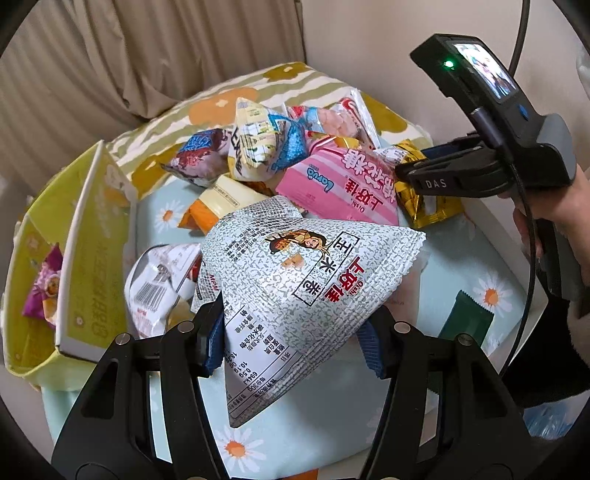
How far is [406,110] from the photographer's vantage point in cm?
72.8

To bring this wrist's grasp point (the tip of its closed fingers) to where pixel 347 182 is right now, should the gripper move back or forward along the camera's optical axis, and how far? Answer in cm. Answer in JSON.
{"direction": "forward", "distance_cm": 4.9}

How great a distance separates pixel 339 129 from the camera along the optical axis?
239 millimetres

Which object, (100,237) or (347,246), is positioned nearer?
(347,246)

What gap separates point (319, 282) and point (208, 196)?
0.557 ft

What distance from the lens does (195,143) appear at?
9.40 inches

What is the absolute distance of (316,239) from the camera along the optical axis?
99 mm

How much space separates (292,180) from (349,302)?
0.392 ft

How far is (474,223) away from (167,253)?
31.2cm

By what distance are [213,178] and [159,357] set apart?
20.1 centimetres

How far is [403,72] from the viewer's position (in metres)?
0.63

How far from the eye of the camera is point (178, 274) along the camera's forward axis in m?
0.15

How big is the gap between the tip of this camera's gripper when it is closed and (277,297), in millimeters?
45

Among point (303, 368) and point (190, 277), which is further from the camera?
point (190, 277)

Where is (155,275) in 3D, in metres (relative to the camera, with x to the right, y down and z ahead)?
(-0.107, 0.038, 0.149)

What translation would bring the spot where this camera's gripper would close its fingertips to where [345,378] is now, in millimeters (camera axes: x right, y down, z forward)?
(43, 93, 26)

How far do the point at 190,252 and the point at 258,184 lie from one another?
9.0cm

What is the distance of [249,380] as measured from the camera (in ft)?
0.25

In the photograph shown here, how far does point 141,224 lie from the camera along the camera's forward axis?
0.29m

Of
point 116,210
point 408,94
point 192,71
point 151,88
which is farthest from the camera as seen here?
point 192,71

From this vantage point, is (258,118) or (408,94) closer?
(258,118)

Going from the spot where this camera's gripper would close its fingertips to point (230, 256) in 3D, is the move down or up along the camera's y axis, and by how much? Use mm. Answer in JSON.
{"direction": "up", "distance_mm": 20}

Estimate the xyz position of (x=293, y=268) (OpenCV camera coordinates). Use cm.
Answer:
(0.0, 1.7, 9.2)

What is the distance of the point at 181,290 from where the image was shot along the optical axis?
146 mm

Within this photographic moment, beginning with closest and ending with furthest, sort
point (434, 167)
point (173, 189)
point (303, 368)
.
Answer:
1. point (303, 368)
2. point (434, 167)
3. point (173, 189)

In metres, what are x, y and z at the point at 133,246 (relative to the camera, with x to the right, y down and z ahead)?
(-0.220, 0.028, 0.253)

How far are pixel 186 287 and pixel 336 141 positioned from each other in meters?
0.18
